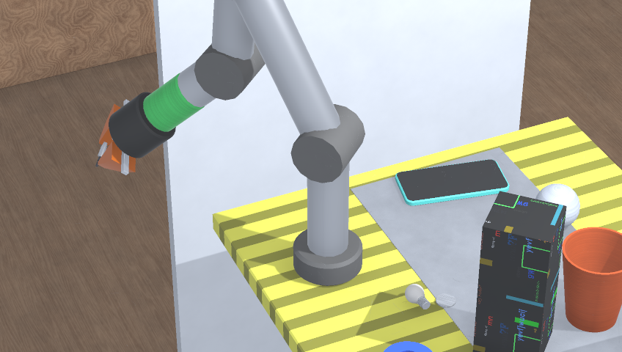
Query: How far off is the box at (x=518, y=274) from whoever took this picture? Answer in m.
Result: 1.85
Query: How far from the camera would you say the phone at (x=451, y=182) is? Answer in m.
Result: 2.20
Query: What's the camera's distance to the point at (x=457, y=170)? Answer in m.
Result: 2.22
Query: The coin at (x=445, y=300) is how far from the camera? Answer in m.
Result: 2.02
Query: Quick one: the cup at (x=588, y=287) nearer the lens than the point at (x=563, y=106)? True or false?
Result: true
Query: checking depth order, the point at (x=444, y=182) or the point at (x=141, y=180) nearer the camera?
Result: point at (x=444, y=182)
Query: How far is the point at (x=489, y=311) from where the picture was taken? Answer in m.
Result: 1.90
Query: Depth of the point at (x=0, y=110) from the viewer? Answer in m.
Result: 3.59
